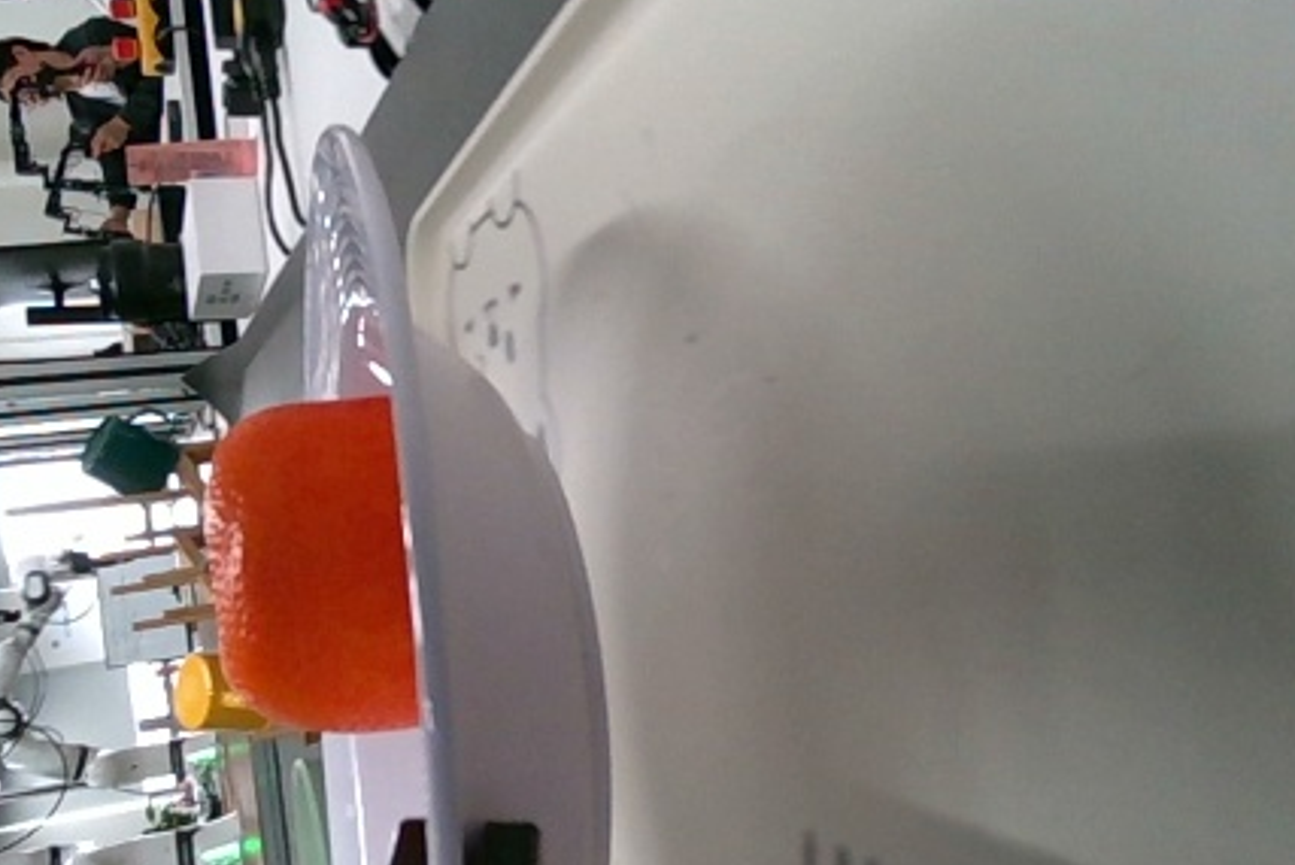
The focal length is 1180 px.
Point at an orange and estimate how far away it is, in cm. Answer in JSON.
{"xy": [301, 511], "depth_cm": 18.9}
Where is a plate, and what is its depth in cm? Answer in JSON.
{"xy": [501, 608], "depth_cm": 15.1}
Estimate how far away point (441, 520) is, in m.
0.145
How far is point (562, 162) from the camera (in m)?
0.313
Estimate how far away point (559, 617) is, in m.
0.160
